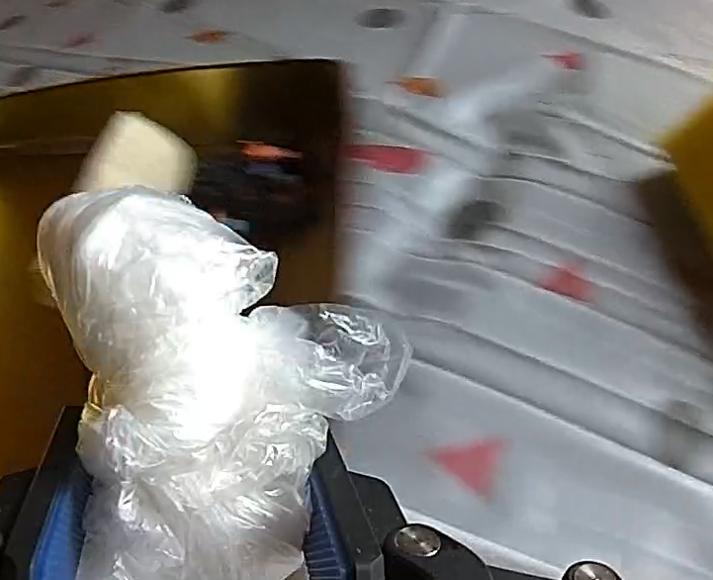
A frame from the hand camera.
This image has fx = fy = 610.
Which is the more faraway one, pixel <27, 211> or pixel <679, 20>? -> pixel <679, 20>
Give a pixel on a crumpled plastic bag, and its distance along the optical axis in centimetres. -> <195, 365>, 10 cm
Please report the distance between the lens and pixel <403, 277>. (in centimetres) Roughly is fine. Leave out the unit. -> 27
